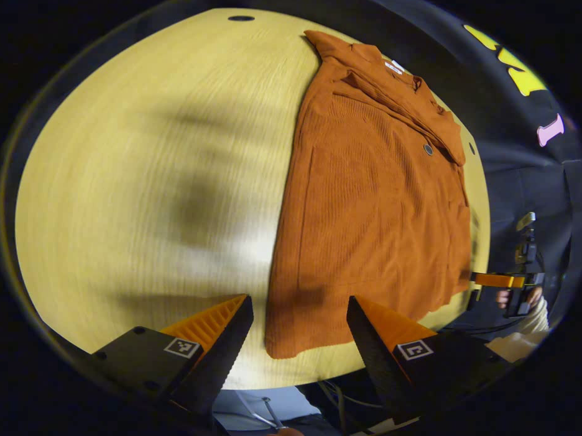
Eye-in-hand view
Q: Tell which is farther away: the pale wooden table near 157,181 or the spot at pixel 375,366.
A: pale wooden table near 157,181
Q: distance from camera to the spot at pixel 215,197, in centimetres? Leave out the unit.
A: 14
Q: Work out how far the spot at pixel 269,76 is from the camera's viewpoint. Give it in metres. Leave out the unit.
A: 0.17
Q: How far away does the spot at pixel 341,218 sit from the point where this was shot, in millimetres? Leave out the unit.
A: 167
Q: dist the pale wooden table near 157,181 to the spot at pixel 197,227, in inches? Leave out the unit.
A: 2
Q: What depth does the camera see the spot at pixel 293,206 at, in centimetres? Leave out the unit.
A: 15
